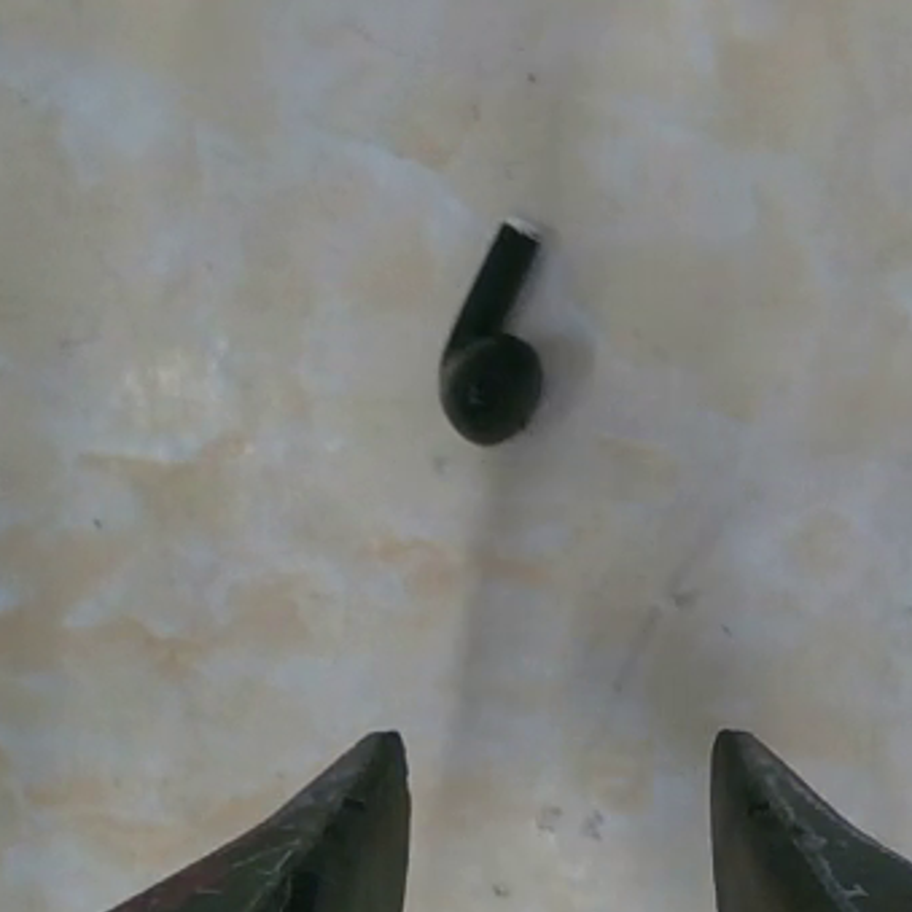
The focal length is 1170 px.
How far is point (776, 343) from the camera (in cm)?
16.7
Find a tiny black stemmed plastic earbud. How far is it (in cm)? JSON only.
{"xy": [490, 361], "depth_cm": 16.8}
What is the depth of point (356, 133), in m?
0.169
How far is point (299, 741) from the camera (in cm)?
18.9
